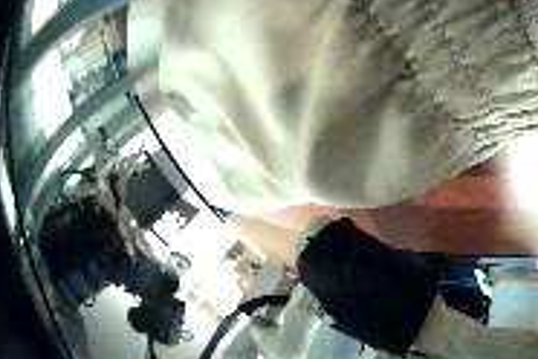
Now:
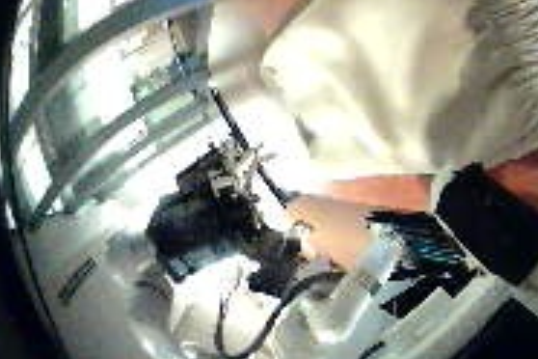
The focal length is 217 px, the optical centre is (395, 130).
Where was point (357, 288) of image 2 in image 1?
[297, 311]
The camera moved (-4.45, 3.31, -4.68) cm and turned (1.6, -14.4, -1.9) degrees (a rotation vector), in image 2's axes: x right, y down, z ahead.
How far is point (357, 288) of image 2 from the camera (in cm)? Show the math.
In image 1: (297, 311)
Lens distortion: too large to triangulate
Depth by eye ≈ 46.4 cm
